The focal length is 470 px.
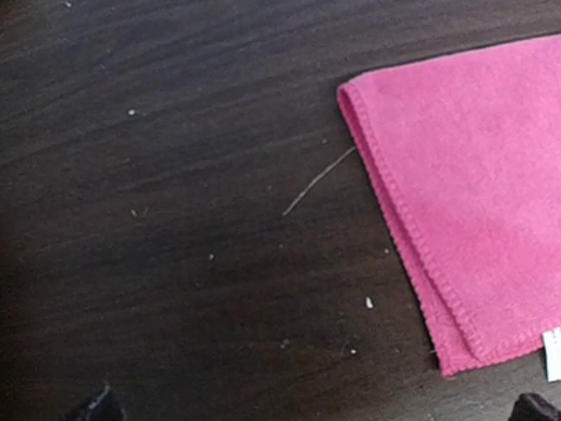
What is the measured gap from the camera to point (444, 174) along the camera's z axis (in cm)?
19.8

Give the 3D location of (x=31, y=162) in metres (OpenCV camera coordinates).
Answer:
(-0.137, -0.025, 0.231)

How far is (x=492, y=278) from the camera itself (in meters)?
0.182

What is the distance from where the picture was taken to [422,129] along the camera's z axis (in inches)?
8.07

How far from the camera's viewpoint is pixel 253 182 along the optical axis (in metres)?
0.213

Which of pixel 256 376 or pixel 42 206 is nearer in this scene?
pixel 256 376

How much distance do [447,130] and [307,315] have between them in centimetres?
10.6

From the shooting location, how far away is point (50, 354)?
0.197 m

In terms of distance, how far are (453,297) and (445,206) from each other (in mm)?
40

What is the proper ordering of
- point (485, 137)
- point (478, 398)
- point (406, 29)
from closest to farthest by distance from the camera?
point (478, 398)
point (485, 137)
point (406, 29)

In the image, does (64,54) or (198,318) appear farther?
(64,54)

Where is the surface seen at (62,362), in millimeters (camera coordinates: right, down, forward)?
(-102, 72, 195)

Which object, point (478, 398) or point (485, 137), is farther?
point (485, 137)

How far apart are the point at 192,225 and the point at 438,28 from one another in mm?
167

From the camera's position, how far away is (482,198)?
0.637ft

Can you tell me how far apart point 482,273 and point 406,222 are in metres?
0.040

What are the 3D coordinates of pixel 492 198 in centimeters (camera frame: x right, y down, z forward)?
(9.5, -0.5, 19.4)

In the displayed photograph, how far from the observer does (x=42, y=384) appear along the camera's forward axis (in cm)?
19.3

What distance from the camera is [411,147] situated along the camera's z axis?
203 millimetres

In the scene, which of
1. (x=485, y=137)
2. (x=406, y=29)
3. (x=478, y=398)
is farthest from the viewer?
(x=406, y=29)

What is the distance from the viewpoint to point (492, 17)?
232mm

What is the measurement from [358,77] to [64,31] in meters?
0.188

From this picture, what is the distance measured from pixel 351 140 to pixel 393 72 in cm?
4.1
